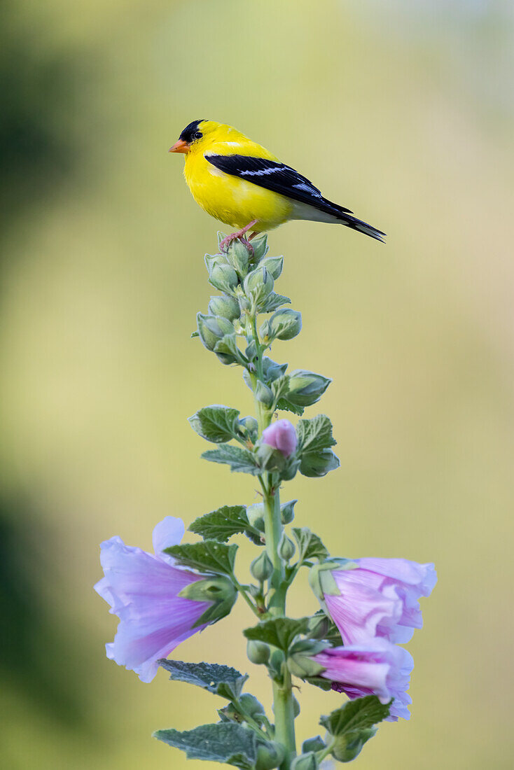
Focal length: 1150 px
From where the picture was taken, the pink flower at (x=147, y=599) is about 23 in away.
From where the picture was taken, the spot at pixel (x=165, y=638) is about 23 in away.
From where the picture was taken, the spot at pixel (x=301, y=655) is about 22 in away.
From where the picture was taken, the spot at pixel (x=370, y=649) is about 22 in away.
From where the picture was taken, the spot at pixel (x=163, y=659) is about 24 in away.
